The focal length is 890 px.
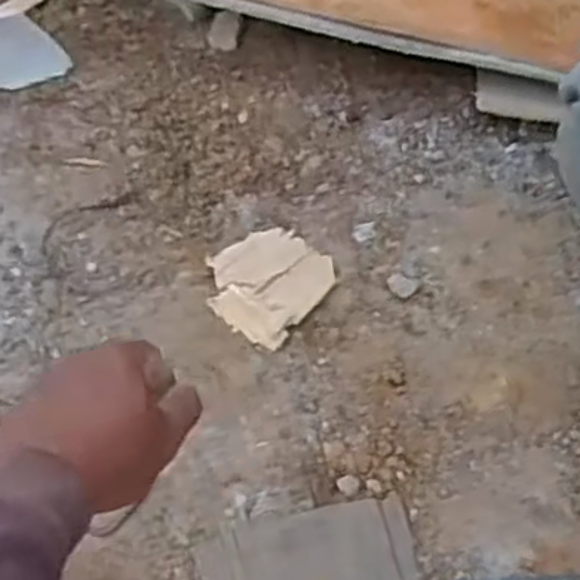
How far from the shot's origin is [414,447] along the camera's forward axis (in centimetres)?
85.0

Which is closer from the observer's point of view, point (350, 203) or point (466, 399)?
point (466, 399)

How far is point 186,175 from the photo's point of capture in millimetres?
1062

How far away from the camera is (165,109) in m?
1.119

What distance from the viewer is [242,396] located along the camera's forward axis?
875mm

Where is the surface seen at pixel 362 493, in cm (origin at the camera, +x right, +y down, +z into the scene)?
(6.8, 18.9, 81.9)

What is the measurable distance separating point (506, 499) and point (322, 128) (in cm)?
50.5

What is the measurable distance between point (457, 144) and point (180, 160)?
33.2 centimetres

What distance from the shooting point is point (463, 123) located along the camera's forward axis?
1105 millimetres

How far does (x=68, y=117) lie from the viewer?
1.101 m

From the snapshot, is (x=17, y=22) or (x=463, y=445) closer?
(x=463, y=445)

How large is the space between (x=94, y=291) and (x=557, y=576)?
54.3cm

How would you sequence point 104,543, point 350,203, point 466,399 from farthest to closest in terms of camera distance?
1. point 350,203
2. point 466,399
3. point 104,543

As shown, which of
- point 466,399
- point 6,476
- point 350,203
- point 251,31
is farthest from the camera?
point 251,31

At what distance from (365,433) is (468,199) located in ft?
1.078

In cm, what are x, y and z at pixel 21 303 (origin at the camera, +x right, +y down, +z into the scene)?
(-28.1, 1.5, 94.9)

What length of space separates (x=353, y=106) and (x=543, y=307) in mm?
354

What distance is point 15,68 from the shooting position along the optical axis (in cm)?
113.0

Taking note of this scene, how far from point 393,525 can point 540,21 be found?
26.12 inches

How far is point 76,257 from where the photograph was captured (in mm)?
987

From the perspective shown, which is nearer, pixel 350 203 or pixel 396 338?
pixel 396 338

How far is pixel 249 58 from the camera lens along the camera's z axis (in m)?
1.164

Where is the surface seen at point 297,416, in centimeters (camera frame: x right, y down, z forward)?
(0.7, 12.3, 86.5)
